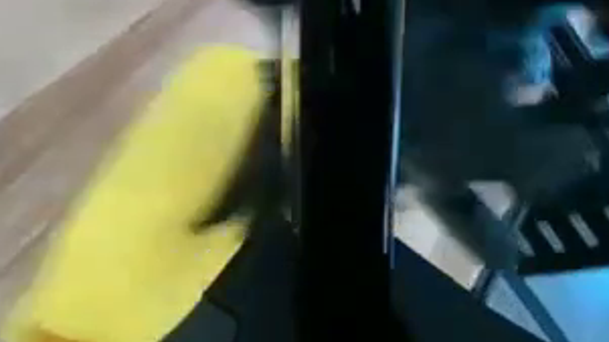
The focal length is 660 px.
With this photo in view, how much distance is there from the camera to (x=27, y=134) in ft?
1.118

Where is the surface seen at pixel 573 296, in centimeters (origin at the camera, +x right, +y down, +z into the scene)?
(96.9, 45.0, 245.4)

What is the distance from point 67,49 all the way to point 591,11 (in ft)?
0.910

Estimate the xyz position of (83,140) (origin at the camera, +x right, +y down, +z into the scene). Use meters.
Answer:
(-0.124, -0.017, 0.362)

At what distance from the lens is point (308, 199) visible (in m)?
0.076

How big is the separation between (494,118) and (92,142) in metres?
0.230

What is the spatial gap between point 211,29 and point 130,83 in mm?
80

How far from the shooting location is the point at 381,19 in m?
0.070

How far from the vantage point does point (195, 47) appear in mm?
428

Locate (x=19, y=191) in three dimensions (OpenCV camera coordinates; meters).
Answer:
(-0.148, 0.010, 0.331)

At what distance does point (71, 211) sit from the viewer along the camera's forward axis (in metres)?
0.347

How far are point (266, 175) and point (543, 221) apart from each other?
65.3 cm

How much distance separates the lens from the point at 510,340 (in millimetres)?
68

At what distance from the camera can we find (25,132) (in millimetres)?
341

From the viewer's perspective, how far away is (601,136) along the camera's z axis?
0.739 meters

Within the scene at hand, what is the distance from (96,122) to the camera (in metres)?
0.369
